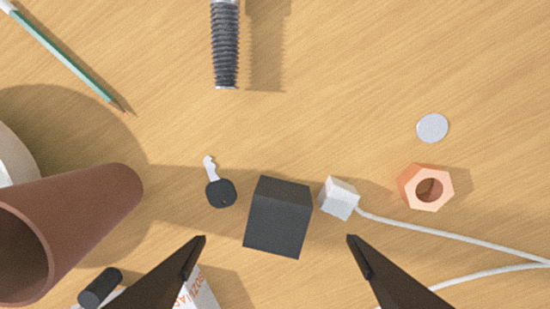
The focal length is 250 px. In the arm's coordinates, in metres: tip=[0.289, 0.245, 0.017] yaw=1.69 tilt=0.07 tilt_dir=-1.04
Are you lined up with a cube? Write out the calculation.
Cube: pixel (278, 217)
Going straight down, the gripper lands at: (276, 231)
Error right in the image ≈ 0.001 m
Error up in the image ≈ 0.010 m
Image right, in the arm's axes = (cos(yaw), sin(yaw)) = (cos(1.69), sin(1.69)) = (-0.119, 0.993)
Image up, in the arm's axes = (-sin(yaw), cos(yaw)) = (-0.993, -0.119)
Move = error right × image right + error up × image up = 0.001 × (-0.119, 0.993) + 0.010 × (-0.993, -0.119) = (-0.010, 0.000) m
Target = tip + move = (0.289, 0.245) + (-0.010, 0.000) = (0.279, 0.245) m
Distance to move = √((-0.010)² + 0.000²) = 0.010 m
Lined up (within 0.02 m)? 0.010 < 0.02, so yes
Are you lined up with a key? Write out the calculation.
Key: pixel (218, 187)
Going straight down, the gripper lands at: (276, 231)
Error right in the image ≈ -0.051 m
Error up in the image ≈ 0.016 m
Image right, in the arm's axes = (cos(yaw), sin(yaw)) = (cos(1.69), sin(1.69)) = (-0.119, 0.993)
Image up, in the arm's axes = (-sin(yaw), cos(yaw)) = (-0.993, -0.119)
Move = error right × image right + error up × image up = -0.051 × (-0.119, 0.993) + 0.016 × (-0.993, -0.119) = (-0.010, -0.053) m
Target = tip + move = (0.289, 0.245) + (-0.010, -0.053) = (0.279, 0.192) m
Distance to move = √((-0.010)² + (-0.053)²) = 0.054 m
Lined up (within 0.02 m)? 0.054 ≥ 0.02, so no
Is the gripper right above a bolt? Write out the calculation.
Bolt: pixel (225, 42)
Going straight down, the gripper lands at: (276, 231)
Error right in the image ≈ -0.033 m
Error up in the image ≈ 0.126 m
Image right, in the arm's axes = (cos(yaw), sin(yaw)) = (cos(1.69), sin(1.69)) = (-0.119, 0.993)
Image up, in the arm's axes = (-sin(yaw), cos(yaw)) = (-0.993, -0.119)
Move = error right × image right + error up × image up = -0.033 × (-0.119, 0.993) + 0.126 × (-0.993, -0.119) = (-0.121, -0.048) m
Target = tip + move = (0.289, 0.245) + (-0.121, -0.048) = (0.168, 0.197) m
Distance to move = √((-0.121)² + (-0.048)²) = 0.130 m
Lined up (within 0.02 m)? 0.130 ≥ 0.02, so no
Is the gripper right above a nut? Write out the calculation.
Nut: pixel (432, 194)
Going straight down, the gripper lands at: (276, 231)
Error right in the image ≈ 0.120 m
Error up in the image ≈ 0.016 m
Image right, in the arm's axes = (cos(yaw), sin(yaw)) = (cos(1.69), sin(1.69)) = (-0.119, 0.993)
Image up, in the arm's axes = (-sin(yaw), cos(yaw)) = (-0.993, -0.119)
Move = error right × image right + error up × image up = 0.120 × (-0.119, 0.993) + 0.016 × (-0.993, -0.119) = (-0.030, 0.117) m
Target = tip + move = (0.289, 0.245) + (-0.030, 0.117) = (0.259, 0.362) m
Distance to move = √((-0.030)² + 0.117²) = 0.121 m
Lined up (within 0.02 m)? 0.121 ≥ 0.02, so no
